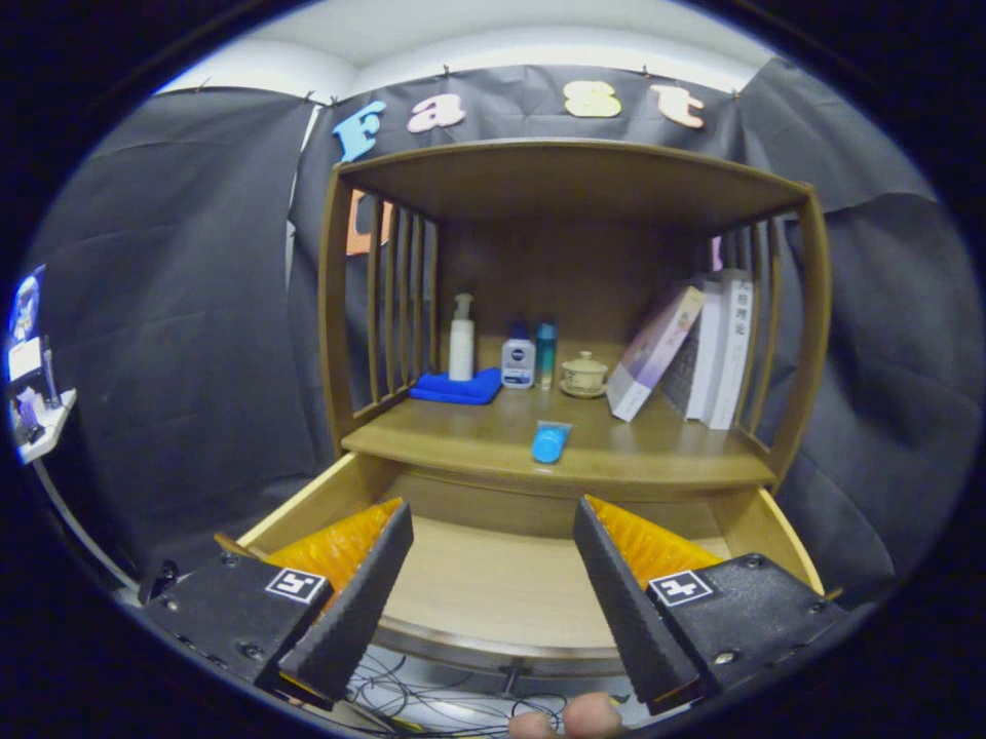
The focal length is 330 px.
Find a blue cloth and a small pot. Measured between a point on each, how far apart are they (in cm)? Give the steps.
Blue cloth: pixel (435, 388), depth ≈ 54.9 cm
Small pot: pixel (581, 371), depth ≈ 55.6 cm
Offset across the image ≈ 25.0 cm
Depth offset = 55.6 - 54.9 = 0.7 cm
Straight-line distance = √(offset across the image² + depth offset²) = √(25.0² + 0.7²) = 25.0 cm
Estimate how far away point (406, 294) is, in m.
0.504
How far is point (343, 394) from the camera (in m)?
0.372
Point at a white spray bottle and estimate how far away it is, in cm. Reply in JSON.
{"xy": [463, 326], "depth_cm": 61.6}
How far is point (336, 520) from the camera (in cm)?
31.7
